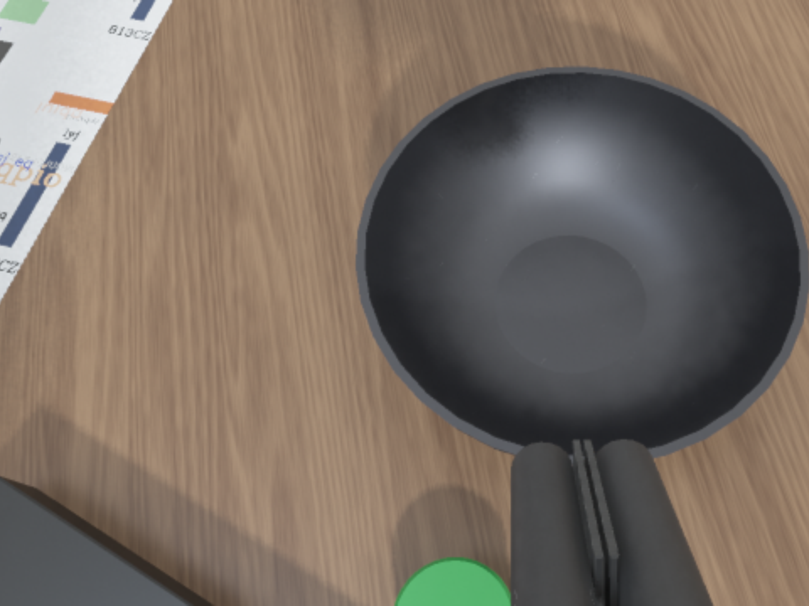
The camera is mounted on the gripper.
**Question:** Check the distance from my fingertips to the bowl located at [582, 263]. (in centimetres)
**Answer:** 17.7

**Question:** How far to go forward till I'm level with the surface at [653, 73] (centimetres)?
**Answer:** 24.3

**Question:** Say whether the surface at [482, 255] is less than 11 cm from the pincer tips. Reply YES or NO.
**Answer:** NO

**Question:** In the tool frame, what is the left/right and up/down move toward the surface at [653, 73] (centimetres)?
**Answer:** right 5.3, up 8.0

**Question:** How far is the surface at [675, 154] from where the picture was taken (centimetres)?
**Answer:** 29.0

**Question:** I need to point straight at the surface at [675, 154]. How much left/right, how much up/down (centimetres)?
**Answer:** right 5.1, up 4.7

